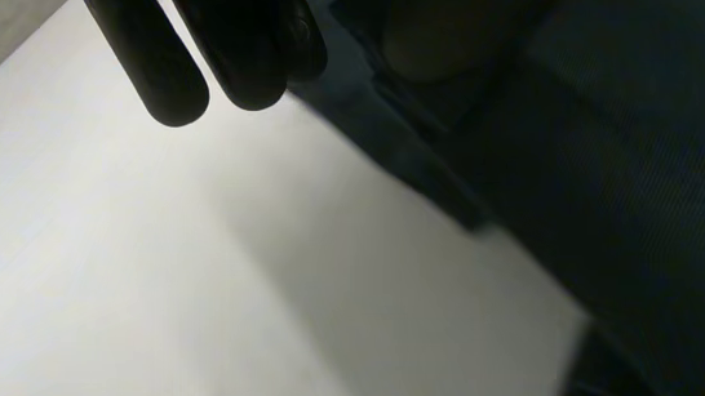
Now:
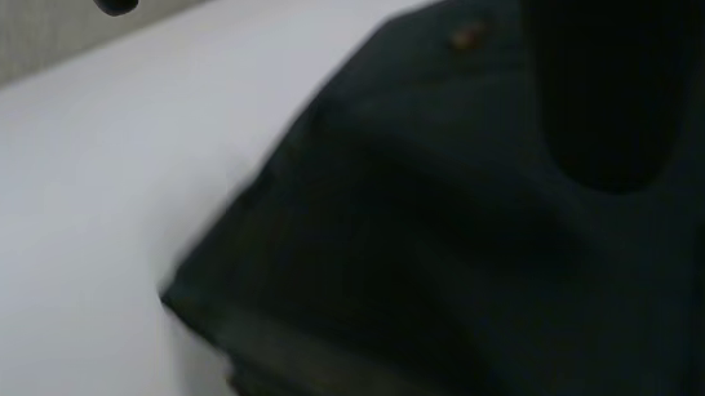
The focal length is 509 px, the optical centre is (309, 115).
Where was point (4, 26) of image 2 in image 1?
out of view
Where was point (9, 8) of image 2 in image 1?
out of view
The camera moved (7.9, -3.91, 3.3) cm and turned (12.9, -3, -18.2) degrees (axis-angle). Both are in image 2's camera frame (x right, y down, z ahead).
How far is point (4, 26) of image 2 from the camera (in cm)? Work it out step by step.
In image 1: out of view, so can't triangulate
Depth by eye ≈ 59.8 cm
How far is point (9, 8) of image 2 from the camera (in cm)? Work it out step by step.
In image 1: out of view, so can't triangulate
Depth by eye ≈ 59.4 cm
